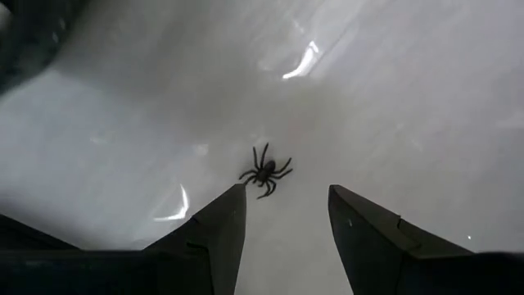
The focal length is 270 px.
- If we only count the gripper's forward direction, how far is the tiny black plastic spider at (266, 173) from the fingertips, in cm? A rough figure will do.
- Approximately 5cm
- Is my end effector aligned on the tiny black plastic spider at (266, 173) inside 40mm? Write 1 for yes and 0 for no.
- 1
